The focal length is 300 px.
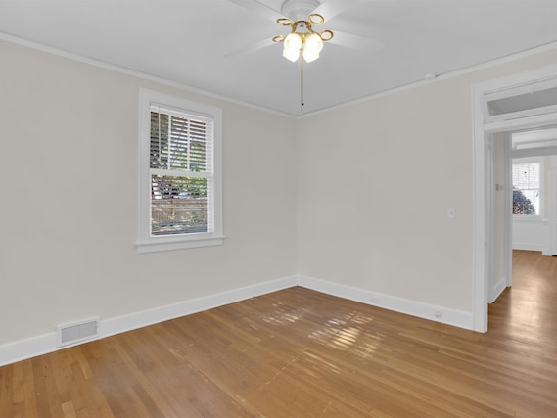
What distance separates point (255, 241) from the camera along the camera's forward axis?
4.29m

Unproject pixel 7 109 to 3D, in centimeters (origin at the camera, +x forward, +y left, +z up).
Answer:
(255, 224, 83)

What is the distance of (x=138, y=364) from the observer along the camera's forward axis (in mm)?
2493

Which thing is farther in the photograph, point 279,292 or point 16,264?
point 279,292

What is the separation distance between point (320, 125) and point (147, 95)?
2.36m

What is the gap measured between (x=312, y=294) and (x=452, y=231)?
2039 millimetres

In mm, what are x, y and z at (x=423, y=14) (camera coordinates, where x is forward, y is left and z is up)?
(2158, -1057, 1420)

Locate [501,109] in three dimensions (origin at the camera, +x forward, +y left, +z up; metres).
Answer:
(3.20, -2.44, 1.09)

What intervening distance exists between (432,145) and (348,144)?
1.10 m

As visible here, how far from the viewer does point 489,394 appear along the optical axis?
79.1 inches

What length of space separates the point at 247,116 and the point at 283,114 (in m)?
0.68

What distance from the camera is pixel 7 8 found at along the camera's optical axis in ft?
7.21

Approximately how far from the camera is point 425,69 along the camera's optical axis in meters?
3.05

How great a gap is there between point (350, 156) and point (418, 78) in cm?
121

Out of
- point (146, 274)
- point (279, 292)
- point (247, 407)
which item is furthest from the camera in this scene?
point (279, 292)

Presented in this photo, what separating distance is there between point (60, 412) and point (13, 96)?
2.46m

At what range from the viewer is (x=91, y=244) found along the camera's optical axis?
2.95 metres

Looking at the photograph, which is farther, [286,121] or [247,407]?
[286,121]

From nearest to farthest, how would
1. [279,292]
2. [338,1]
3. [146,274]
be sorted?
[338,1]
[146,274]
[279,292]

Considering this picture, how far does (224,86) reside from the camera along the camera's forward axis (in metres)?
3.58

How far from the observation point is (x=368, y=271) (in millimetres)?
3888

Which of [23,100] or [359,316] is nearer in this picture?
[23,100]

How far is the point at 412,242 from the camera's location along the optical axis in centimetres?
349
